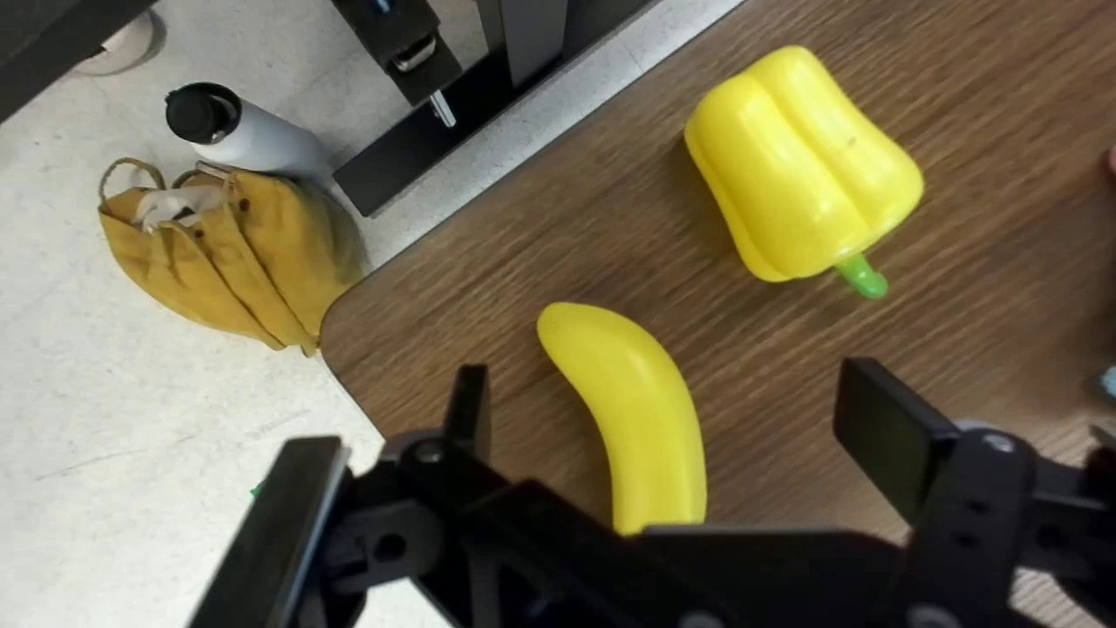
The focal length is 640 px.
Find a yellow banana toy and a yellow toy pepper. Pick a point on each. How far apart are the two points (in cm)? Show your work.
Yellow banana toy: at (649, 409), depth ≈ 19.0 cm
Yellow toy pepper: at (801, 167), depth ≈ 16.4 cm
Gap in the image plane ≈ 7.5 cm
Depth gap = 19.0 − 16.4 = 2.6 cm
Straight-line distance = √(gap in the image plane² + depth gap²) = √(7.5² + 2.6²) = 7.9 cm
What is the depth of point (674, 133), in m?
0.20
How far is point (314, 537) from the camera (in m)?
0.09
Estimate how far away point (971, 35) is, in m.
0.20
